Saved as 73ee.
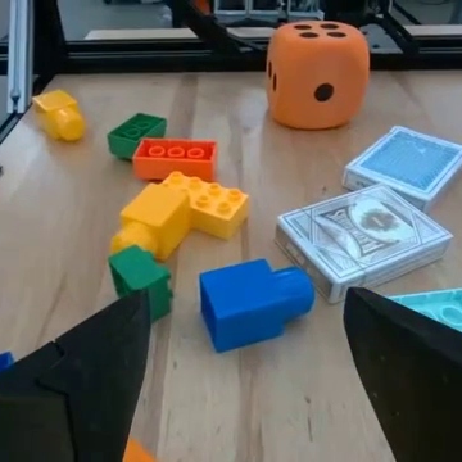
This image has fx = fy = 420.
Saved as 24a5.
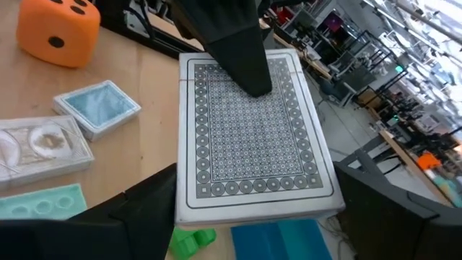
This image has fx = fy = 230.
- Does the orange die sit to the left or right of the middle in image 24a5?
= left
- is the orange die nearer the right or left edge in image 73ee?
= right
